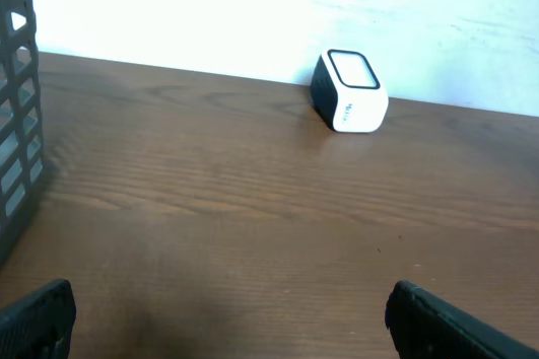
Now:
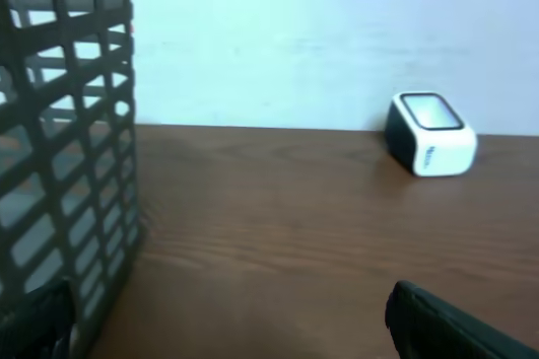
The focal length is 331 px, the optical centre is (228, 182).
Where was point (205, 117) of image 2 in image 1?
[130, 53]
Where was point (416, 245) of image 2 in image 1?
[327, 193]
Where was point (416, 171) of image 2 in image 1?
[334, 127]
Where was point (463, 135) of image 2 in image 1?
[378, 95]
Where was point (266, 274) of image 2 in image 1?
[185, 216]
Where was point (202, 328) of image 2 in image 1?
[115, 268]
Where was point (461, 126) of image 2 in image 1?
[377, 86]
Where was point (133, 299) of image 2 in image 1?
[39, 241]
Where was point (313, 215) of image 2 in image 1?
[235, 162]
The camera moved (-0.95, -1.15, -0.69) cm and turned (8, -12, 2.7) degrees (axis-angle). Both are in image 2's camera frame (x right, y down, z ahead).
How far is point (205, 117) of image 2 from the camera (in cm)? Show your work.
Match in image 1: (130, 53)
Lens distortion: small
Without the rotation = (130, 53) rotated by (-8, 12, -2.7) degrees = (200, 111)
Parallax in y = 111 - 117 = -6 px, too small to triangulate
Depth by eye: about 61.2 cm
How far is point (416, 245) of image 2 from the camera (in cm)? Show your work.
Match in image 1: (327, 193)
Lens distortion: small
Without the rotation = (327, 193) rotated by (-8, 12, -2.7) degrees = (413, 236)
Parallax in y = 236 - 245 = -9 px, too small to triangulate
Depth by eye: about 35.9 cm
